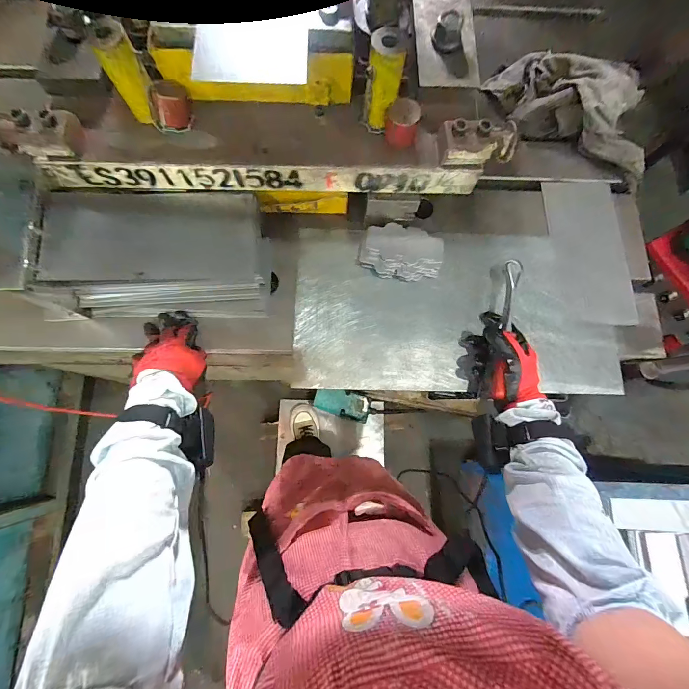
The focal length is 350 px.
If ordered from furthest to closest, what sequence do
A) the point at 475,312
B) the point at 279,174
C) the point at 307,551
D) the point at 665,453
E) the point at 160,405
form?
the point at 665,453 → the point at 475,312 → the point at 279,174 → the point at 307,551 → the point at 160,405

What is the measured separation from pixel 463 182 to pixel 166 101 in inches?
15.20

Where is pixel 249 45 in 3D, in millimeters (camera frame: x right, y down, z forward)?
(-104, -328, 382)

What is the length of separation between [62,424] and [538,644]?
1.528m

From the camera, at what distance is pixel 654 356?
54.9 cm

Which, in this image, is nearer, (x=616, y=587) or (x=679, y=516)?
(x=616, y=587)

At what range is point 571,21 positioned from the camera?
717 millimetres

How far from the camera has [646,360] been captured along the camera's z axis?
0.550 m

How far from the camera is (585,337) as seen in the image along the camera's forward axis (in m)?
0.544

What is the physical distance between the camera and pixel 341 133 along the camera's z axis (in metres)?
0.460

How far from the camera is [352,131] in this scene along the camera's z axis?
45.9 cm

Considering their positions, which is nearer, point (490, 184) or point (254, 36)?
point (254, 36)

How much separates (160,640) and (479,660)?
193 millimetres

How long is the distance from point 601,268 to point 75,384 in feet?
5.646

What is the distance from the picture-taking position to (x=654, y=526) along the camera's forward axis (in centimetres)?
111.0

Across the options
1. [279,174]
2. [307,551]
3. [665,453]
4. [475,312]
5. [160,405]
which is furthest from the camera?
[665,453]

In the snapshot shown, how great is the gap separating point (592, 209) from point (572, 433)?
1143mm

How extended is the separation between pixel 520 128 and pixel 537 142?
0.129ft

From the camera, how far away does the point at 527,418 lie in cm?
42.3

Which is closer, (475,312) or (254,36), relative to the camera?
(254,36)

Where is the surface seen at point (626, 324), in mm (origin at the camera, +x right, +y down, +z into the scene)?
(454, -33, 562)

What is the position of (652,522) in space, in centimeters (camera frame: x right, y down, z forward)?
(98.2, 56.8, 111.2)

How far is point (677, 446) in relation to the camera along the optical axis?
4.851 ft
